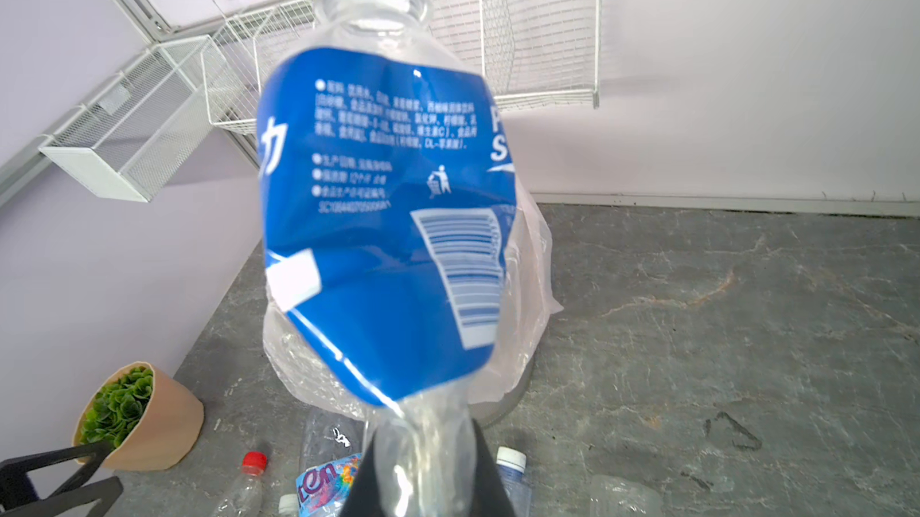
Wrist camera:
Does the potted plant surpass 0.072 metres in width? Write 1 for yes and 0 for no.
1

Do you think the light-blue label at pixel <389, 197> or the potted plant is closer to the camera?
the light-blue label

